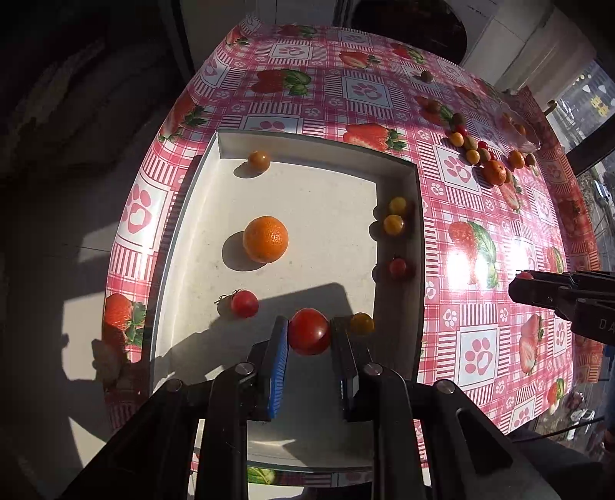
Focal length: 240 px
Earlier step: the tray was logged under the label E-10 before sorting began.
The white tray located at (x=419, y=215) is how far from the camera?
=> 20.1 cm.
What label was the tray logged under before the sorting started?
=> The tray was logged under the label E-10.
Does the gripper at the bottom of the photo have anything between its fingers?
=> Yes, there is a round red tomato between the tips of its fingers.
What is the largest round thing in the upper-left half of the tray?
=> An orange citrus fruit
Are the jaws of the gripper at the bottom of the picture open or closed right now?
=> Partly open, around something
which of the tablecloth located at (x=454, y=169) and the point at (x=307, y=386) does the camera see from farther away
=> The tablecloth located at (x=454, y=169).
